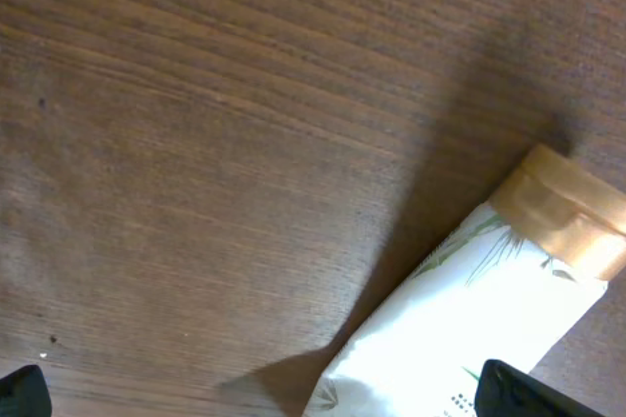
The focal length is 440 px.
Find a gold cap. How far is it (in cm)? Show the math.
Location: (593, 226)
Edges: (552, 255), (599, 179)
Apparent span = √((599 − 552)² + (255 − 179)²) = 89 px
Real span ≈ 2.7 cm
Distance = focal length × real span ÷ apparent span = 440 × 2.7 ÷ 89 = 13.3 cm
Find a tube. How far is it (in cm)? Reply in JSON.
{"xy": [519, 271], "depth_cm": 14.7}
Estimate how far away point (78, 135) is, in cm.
16.3
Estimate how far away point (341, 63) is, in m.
0.155
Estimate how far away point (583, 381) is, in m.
0.230
